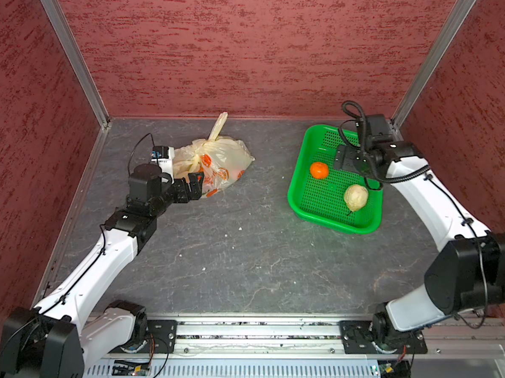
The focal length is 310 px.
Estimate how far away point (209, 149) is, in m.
0.983
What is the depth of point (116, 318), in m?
0.605
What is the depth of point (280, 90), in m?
1.158
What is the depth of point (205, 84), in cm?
113.3
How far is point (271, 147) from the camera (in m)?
1.155
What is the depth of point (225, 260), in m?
0.881
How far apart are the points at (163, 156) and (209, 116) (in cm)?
57.8
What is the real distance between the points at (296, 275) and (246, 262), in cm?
14.3
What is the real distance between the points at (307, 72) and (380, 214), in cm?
53.5
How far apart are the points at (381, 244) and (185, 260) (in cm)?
58.8
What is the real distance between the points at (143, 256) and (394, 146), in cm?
71.7
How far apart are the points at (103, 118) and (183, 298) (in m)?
0.784
